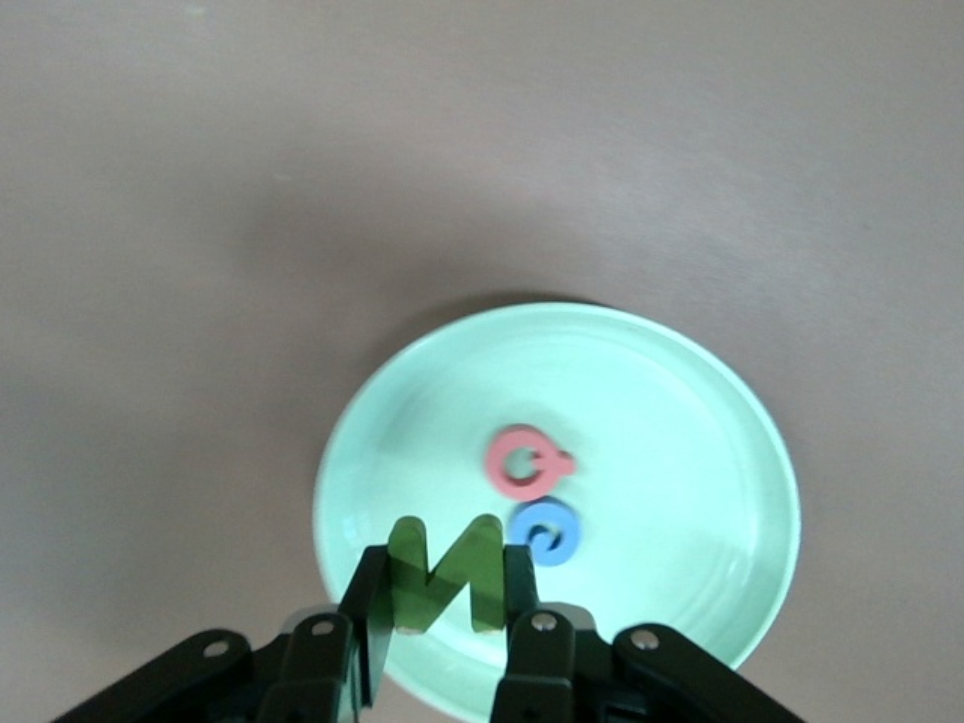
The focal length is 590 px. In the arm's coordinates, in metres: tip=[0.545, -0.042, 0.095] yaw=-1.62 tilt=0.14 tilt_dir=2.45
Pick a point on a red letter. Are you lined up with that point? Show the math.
Red letter: pixel (526, 460)
Going straight down, the gripper lands at: (447, 576)
Offset right in the picture ≈ 0.021 m
Offset up in the picture ≈ -0.004 m
Picture right, in the arm's axes = (cos(yaw), sin(yaw)) = (cos(-1.62), sin(-1.62)) = (-0.049, -0.999)
Picture up, in the arm's axes = (-sin(yaw), cos(yaw)) = (0.999, -0.049)
Move = offset right × picture right + offset up × picture up = 0.021 × (-0.049, -0.999) + (-0.004) × (0.999, -0.049) = (-0.005, -0.021) m
Target = tip + move = (0.545, -0.042) + (-0.005, -0.021) = (0.540, -0.063) m
Length of the move = √((-0.005)² + (-0.021)²) = 0.022 m
Lined up (within 0.02 m)? 0.022 ≥ 0.02, so no
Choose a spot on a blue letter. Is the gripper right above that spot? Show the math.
Blue letter: pixel (544, 533)
Going straight down, the gripper lands at: (447, 576)
Offset right in the picture ≈ 0.030 m
Offset up in the picture ≈ -0.036 m, after correcting for the viewing angle (in raw pixels, the point is above the landing spot)
Picture right, in the arm's axes = (cos(yaw), sin(yaw)) = (cos(-1.62), sin(-1.62)) = (-0.049, -0.999)
Picture up, in the arm's axes = (-sin(yaw), cos(yaw)) = (0.999, -0.049)
Move = offset right × picture right + offset up × picture up = 0.030 × (-0.049, -0.999) + (-0.036) × (0.999, -0.049) = (-0.037, -0.028) m
Target = tip + move = (0.545, -0.042) + (-0.037, -0.028) = (0.508, -0.070) m
Length of the move = √((-0.037)² + (-0.028)²) = 0.046 m
Lined up (within 0.02 m)? 0.046 ≥ 0.02, so no
